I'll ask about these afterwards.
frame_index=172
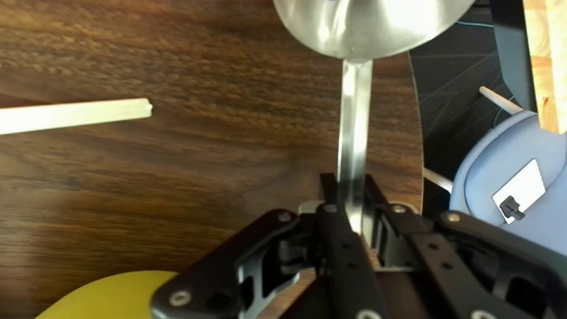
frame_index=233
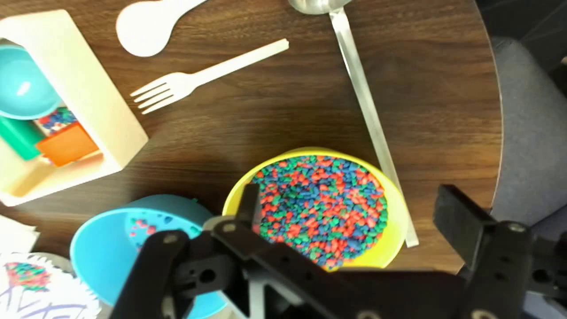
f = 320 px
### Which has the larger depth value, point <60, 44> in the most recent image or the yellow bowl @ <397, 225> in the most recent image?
The yellow bowl @ <397, 225> in the most recent image.

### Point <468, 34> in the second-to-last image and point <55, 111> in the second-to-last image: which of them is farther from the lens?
Point <468, 34> in the second-to-last image.

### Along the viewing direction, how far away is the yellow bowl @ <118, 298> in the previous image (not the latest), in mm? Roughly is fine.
~159 millimeters.

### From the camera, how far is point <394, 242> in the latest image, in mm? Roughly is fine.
~318 millimeters.

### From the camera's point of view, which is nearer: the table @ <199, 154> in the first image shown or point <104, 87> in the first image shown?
Point <104, 87> in the first image shown.

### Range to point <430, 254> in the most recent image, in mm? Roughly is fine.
~410 millimeters.

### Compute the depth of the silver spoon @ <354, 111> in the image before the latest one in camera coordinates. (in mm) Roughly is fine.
~144 millimeters.

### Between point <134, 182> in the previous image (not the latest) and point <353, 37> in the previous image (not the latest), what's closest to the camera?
Point <353, 37> in the previous image (not the latest).

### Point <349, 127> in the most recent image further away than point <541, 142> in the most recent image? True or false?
False.

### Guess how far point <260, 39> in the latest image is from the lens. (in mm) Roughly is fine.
~287 millimeters.

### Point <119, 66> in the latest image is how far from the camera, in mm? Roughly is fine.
~304 millimeters.

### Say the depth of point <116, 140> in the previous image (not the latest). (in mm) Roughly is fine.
~159 millimeters.

